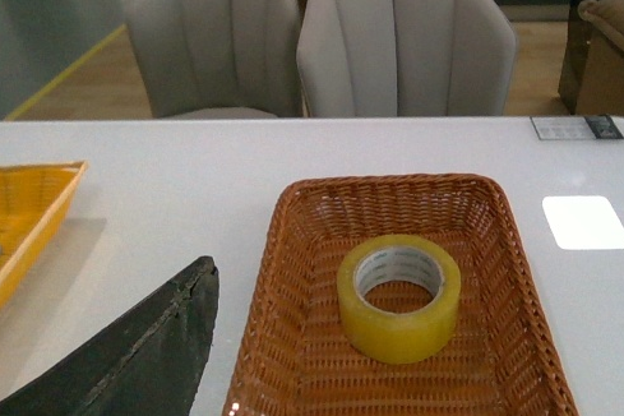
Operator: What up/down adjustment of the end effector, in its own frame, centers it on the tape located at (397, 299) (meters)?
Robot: The gripper should go 0.30 m down.
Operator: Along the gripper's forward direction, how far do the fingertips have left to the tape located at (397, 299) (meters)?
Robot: Still 0.29 m.
